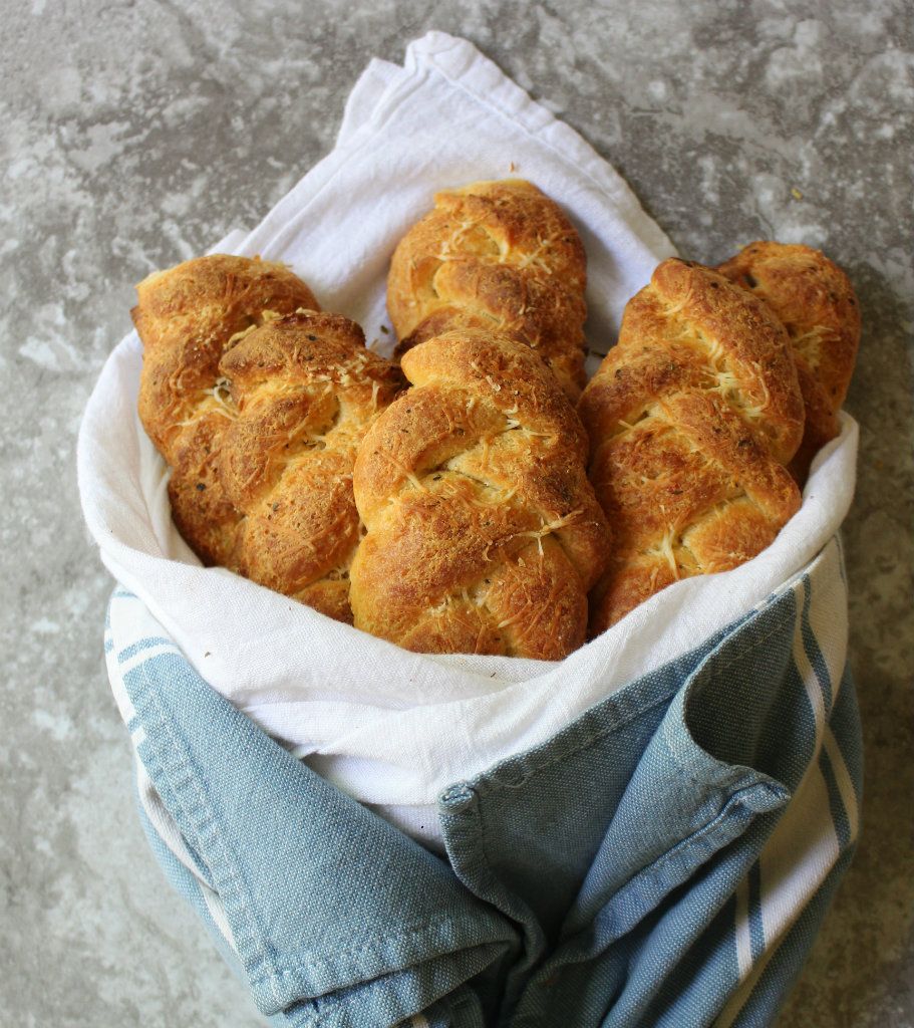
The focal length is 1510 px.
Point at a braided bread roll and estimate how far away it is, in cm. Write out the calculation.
Location: (689, 435)
Edge pixels: (664, 586), (716, 274)
Size in the image = √((716 - 664)² + (586 - 274)²) = 316 px
Physical size ≈ 13.0 cm
Depth = focal length · physical size / size in the image = 1510 · 13.0 / 316 = 62.1 cm
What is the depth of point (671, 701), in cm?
58.8
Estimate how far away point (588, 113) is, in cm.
76.4
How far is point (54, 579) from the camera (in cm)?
73.9
